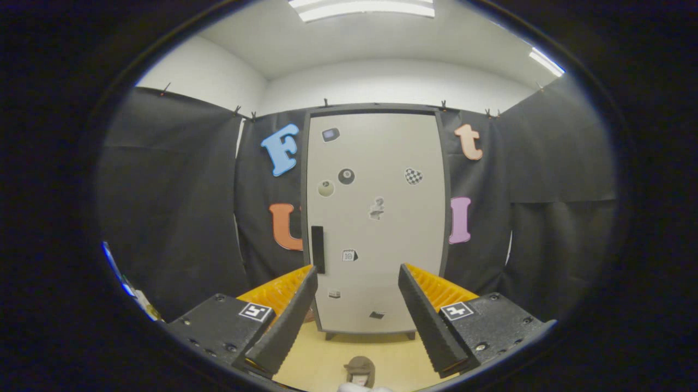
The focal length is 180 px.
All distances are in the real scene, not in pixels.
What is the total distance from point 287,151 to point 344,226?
80.9 centimetres

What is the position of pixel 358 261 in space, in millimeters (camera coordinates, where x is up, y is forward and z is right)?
(-189, 431, 11)

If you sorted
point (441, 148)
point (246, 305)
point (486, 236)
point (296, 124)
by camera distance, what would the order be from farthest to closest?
1. point (296, 124)
2. point (486, 236)
3. point (441, 148)
4. point (246, 305)

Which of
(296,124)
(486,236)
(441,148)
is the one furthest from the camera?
(296,124)

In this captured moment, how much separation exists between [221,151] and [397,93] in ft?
4.834

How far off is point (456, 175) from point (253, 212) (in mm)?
1237

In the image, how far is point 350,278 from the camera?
0.432 metres

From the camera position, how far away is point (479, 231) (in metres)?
0.854

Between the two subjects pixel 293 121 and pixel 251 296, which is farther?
pixel 293 121

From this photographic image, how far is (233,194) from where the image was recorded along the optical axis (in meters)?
0.930

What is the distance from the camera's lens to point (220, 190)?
83.9 centimetres

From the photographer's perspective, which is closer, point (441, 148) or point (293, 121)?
point (441, 148)

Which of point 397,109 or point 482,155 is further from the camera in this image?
point 482,155

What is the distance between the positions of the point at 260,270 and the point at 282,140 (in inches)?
38.58

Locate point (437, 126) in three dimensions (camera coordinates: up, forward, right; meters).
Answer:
(0.231, 0.411, 0.233)

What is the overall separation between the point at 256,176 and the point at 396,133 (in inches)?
36.45

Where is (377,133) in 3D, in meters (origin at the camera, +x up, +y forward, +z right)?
(0.201, 0.438, 0.063)

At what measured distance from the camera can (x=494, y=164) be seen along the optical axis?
2.773 ft

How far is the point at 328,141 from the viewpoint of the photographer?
1.489 feet

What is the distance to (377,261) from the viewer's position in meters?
0.425

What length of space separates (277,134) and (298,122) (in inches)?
6.67

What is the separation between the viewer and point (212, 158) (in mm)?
782

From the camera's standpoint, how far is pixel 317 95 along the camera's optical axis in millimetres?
1360
